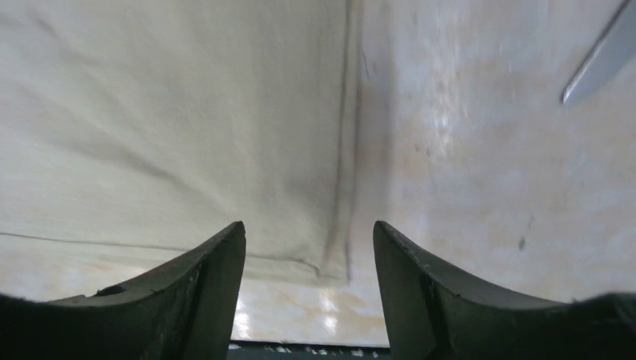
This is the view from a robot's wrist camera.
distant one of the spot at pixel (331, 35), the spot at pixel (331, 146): the spot at pixel (331, 146)
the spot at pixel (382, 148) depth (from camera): 15.8 centimetres
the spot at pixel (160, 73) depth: 15.3 centimetres
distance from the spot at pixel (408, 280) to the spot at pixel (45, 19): 19.2 centimetres
